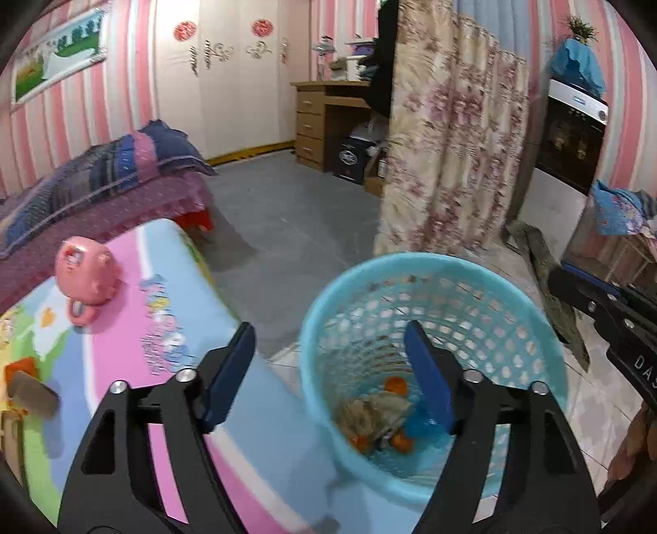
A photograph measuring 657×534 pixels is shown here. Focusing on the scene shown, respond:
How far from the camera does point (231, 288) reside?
36.50 inches

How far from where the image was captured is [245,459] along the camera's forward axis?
12.3 centimetres

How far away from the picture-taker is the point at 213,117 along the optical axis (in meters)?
1.86

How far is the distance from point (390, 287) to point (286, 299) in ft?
2.19

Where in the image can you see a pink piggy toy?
(86,275)

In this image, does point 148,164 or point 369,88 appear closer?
point 148,164

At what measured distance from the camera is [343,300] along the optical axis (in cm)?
23.9

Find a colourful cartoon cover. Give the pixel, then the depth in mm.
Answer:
(136, 329), 191 mm

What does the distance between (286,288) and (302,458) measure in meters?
0.83

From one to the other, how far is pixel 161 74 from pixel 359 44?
1623mm

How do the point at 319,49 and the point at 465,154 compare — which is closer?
the point at 465,154

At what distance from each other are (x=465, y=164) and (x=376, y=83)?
2.574 ft

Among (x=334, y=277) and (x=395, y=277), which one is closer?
(x=395, y=277)

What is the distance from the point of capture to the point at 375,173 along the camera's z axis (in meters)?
1.62

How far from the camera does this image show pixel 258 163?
2.15 metres

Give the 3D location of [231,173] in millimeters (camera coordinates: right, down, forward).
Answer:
(-814, -742, 1944)

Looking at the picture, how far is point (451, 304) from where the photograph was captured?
0.29 m

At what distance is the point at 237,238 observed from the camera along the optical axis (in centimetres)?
119.2

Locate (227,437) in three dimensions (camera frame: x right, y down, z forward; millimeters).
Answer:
(-70, 121, 134)

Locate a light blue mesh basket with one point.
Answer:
(472, 267)
